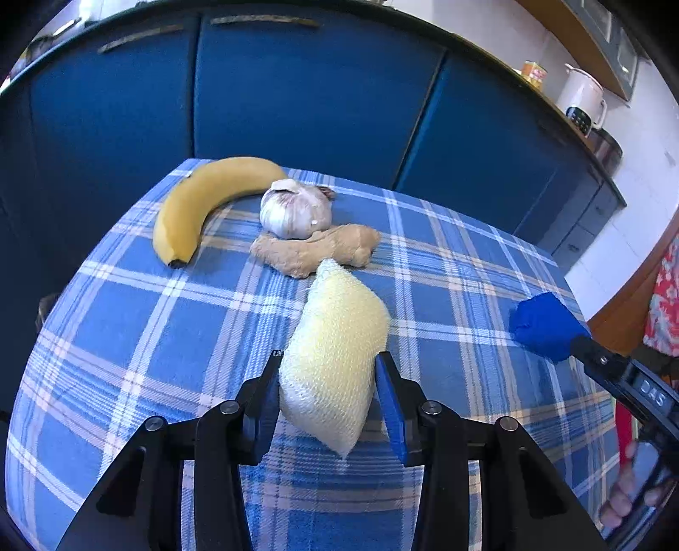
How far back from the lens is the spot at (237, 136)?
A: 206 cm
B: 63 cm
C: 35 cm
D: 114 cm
C
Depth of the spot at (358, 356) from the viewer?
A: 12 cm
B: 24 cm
A
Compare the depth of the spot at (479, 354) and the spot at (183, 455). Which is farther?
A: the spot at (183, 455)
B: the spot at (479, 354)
B
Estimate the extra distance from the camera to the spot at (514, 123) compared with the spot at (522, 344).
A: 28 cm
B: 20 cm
B
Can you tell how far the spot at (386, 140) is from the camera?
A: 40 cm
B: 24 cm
A
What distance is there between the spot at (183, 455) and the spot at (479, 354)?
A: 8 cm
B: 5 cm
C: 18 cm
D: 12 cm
C
